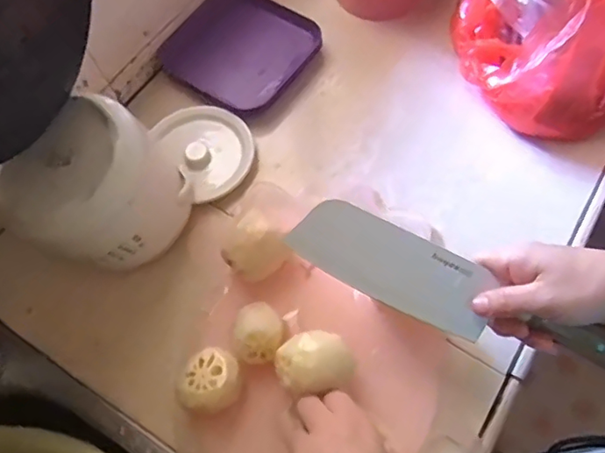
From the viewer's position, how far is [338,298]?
1.588ft

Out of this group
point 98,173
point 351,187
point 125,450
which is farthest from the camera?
point 351,187

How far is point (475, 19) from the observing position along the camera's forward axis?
0.550 meters

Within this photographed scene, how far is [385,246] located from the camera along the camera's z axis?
0.399 m

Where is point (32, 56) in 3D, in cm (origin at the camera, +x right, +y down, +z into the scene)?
(-17.5, -11.1, 37.0)

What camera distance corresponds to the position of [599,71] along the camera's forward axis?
50.6 cm

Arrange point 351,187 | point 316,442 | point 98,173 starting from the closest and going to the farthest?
point 316,442
point 98,173
point 351,187

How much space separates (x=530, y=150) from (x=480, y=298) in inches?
9.38

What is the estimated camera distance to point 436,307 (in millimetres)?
400

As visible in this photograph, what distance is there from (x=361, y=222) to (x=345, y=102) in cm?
24.3

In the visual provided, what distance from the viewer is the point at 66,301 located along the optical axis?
536mm

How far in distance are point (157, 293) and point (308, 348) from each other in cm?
19.1

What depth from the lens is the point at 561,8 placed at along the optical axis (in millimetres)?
498

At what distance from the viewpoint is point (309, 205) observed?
21.20 inches

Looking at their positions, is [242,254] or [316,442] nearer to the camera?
[316,442]

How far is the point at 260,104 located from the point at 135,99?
15.6cm

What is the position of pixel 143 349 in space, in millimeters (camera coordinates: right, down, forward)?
(-149, 116, 537)

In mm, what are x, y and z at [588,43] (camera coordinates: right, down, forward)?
(267, -171, 478)

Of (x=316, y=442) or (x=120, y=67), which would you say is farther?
(x=120, y=67)

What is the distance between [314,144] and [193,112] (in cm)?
13.0

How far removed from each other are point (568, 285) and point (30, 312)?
464 mm

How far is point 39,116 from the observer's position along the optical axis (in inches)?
15.11

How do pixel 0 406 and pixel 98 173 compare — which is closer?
pixel 98 173
